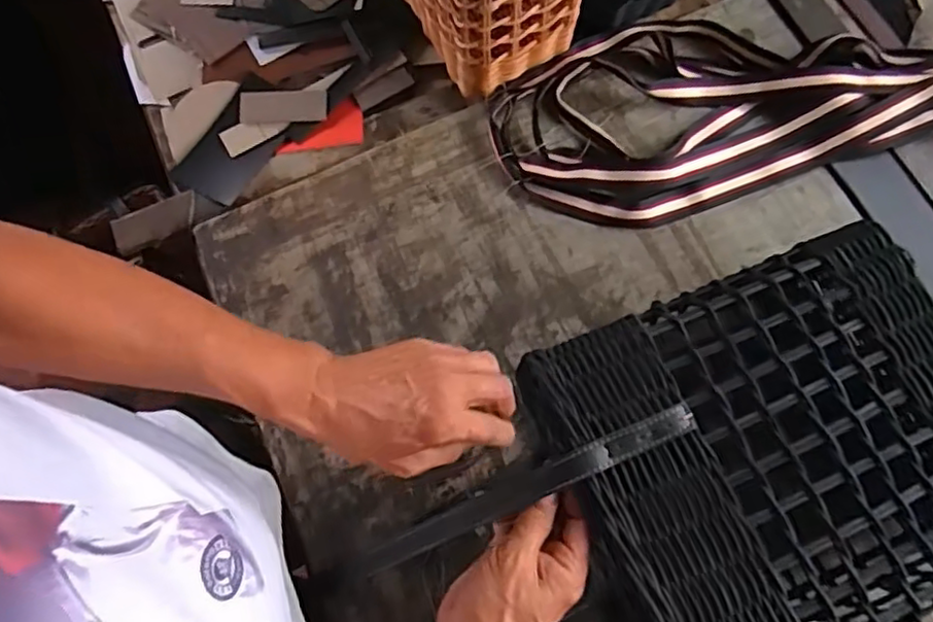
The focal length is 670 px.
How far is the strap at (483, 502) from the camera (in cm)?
47.7
